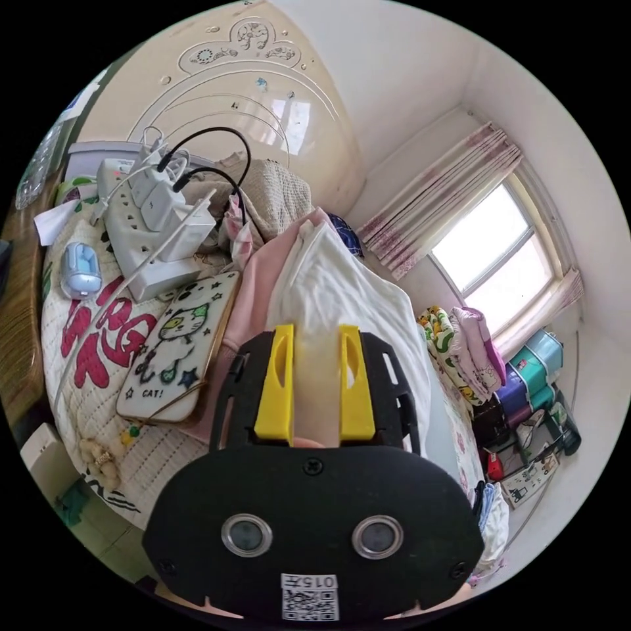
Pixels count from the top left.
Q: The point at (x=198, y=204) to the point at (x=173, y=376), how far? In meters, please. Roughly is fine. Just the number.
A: 0.22
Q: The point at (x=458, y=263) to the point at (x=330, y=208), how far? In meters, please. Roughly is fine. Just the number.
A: 2.14
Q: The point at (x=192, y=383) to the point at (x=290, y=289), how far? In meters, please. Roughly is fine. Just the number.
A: 0.20
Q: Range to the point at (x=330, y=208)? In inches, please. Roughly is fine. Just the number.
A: 72
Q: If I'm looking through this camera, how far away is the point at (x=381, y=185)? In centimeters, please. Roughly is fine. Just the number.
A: 206
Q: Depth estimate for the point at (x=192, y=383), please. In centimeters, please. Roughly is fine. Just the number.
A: 14
